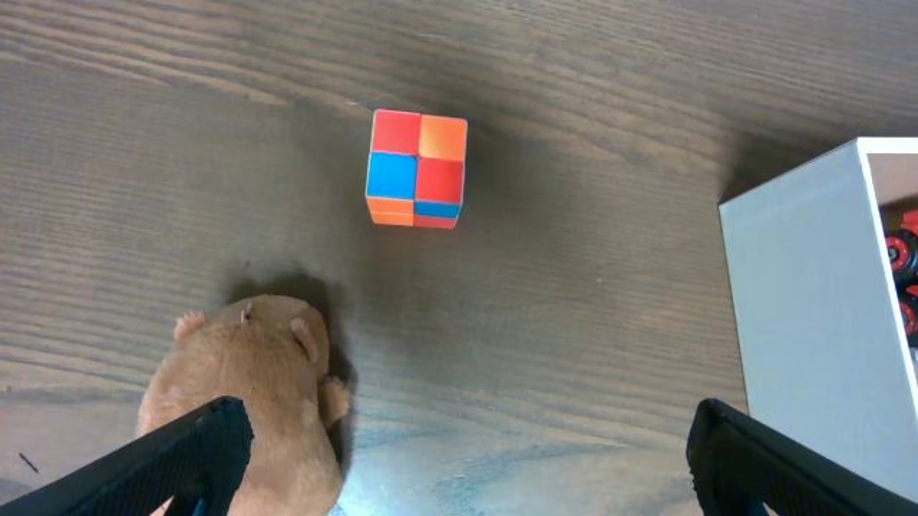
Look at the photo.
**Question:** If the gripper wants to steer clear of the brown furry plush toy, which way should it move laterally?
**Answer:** right

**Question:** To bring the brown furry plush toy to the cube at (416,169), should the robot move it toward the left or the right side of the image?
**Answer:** right

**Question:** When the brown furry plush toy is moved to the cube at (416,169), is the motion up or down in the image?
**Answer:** up

